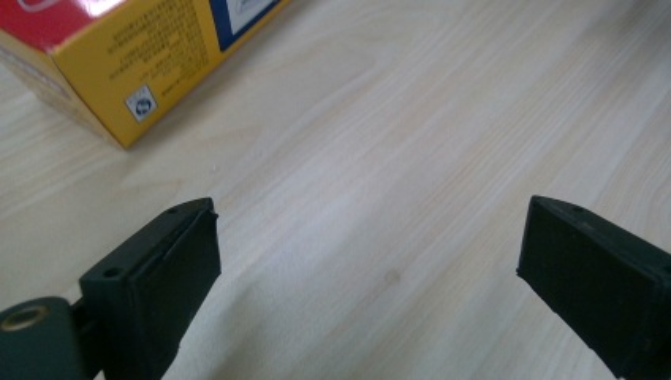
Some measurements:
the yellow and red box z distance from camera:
0.119 m
